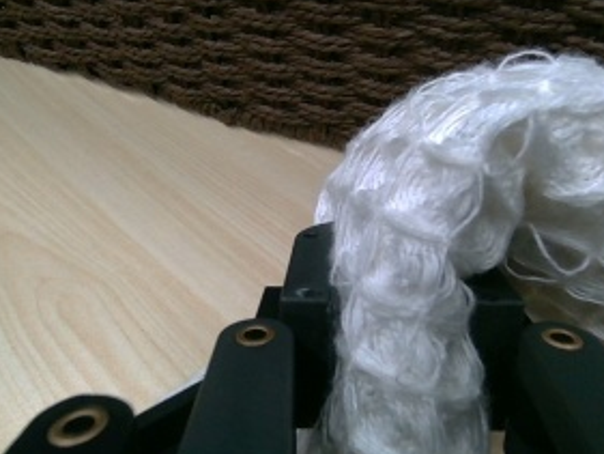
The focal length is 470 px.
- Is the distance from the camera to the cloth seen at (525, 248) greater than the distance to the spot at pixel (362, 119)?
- no
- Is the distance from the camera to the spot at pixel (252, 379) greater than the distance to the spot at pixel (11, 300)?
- no
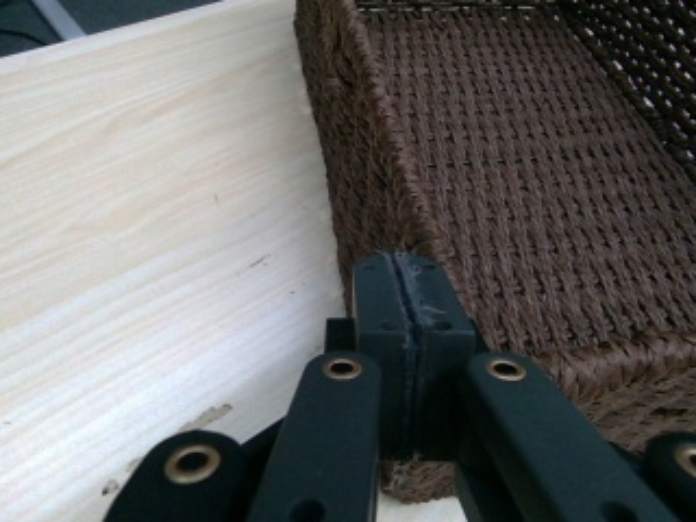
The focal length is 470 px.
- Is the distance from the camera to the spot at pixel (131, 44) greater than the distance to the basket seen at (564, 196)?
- yes
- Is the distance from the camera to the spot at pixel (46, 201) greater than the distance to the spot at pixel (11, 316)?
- yes
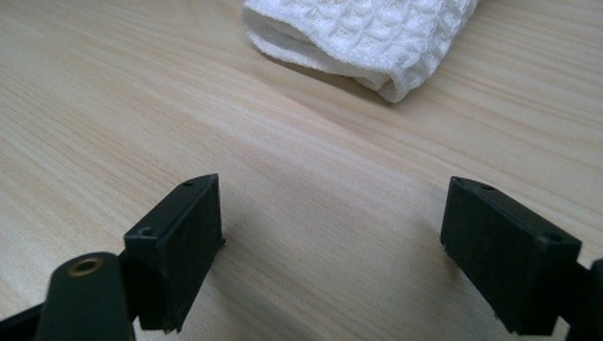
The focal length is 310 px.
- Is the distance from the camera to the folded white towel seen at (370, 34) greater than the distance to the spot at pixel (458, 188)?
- yes
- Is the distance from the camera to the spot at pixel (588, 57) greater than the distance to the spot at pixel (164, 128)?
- yes
